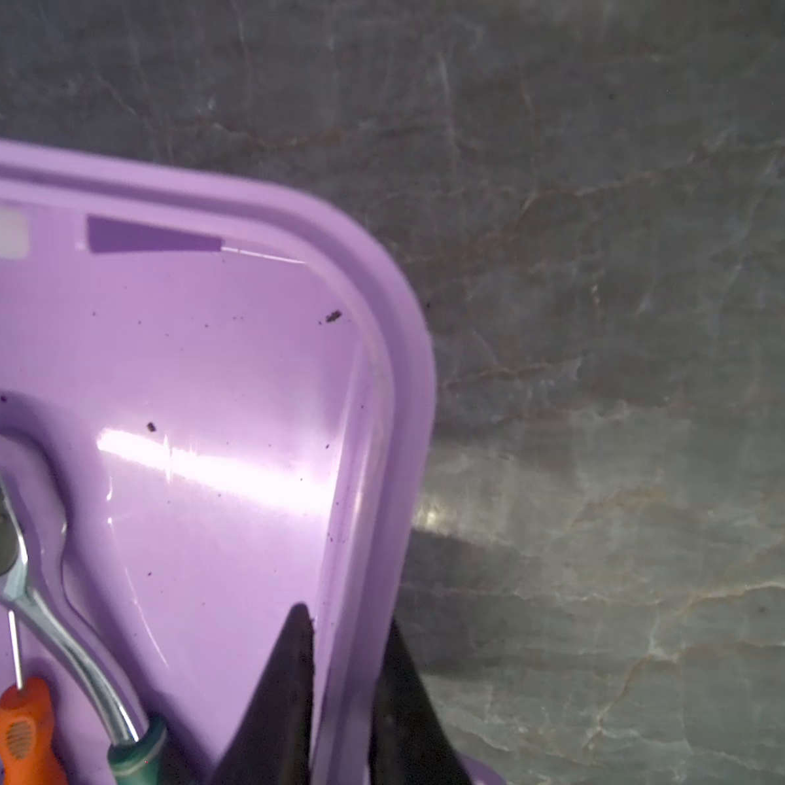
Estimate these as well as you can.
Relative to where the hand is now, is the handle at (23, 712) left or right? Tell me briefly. Aligning the TCP with the handle at (23, 712) requires a shift to the left.
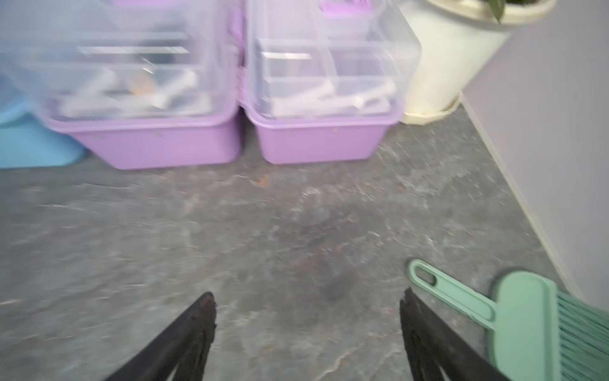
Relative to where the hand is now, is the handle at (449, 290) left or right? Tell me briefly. Aligning the TCP with the handle at (449, 290) requires a shift to the right.
